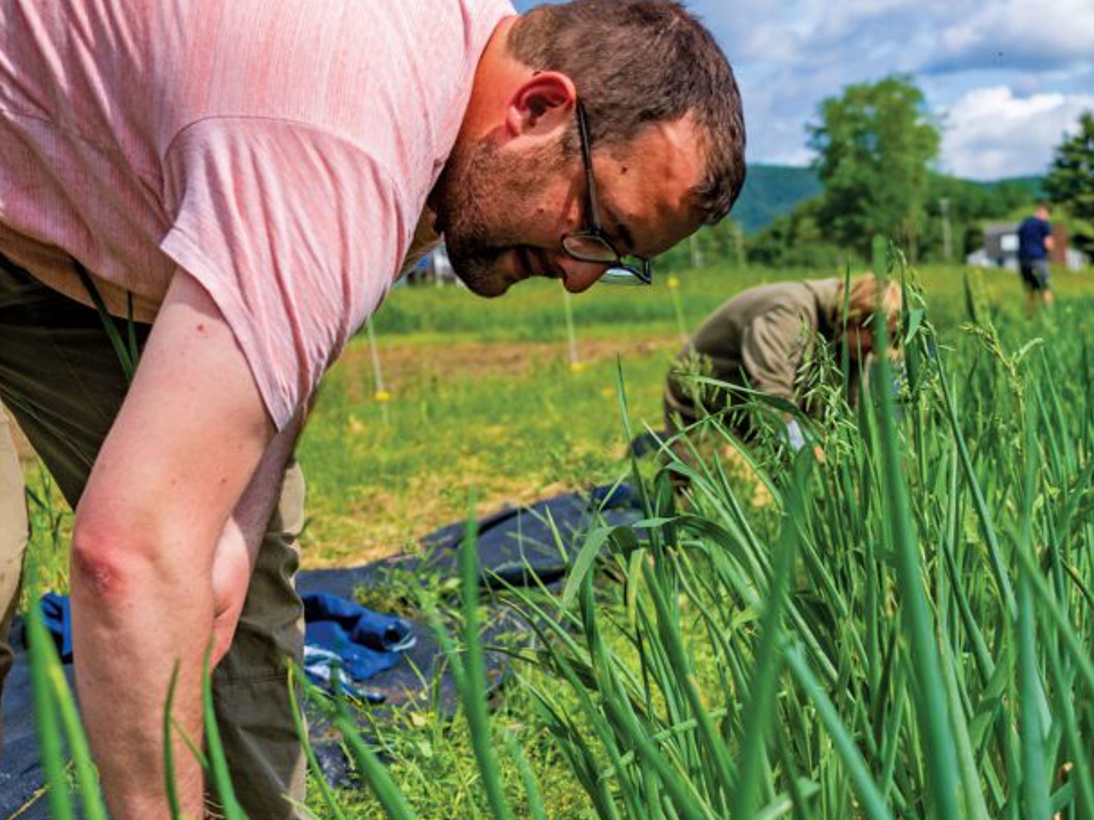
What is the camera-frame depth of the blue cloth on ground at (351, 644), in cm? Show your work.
Edge pixels: (303, 638), (416, 638)
Physical size parallel to the image plane ≈ 24.9 cm
Size in the image = 416 - 303 = 113 px
Focal length ≈ 1410 px
Distance = focal length × physical size / size in the image = 1410 × 24.9 / 113 = 310.7 cm
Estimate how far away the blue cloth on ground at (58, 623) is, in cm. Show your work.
Edge pixels: (57, 592), (64, 664)
Physical size parallel to the image plane ≈ 15.0 cm
Size in the image = √((64 - 57)² + (664 - 592)²) = 72 px
Distance = focal length × physical size / size in the image = 1410 × 15.0 / 72 = 293.8 cm
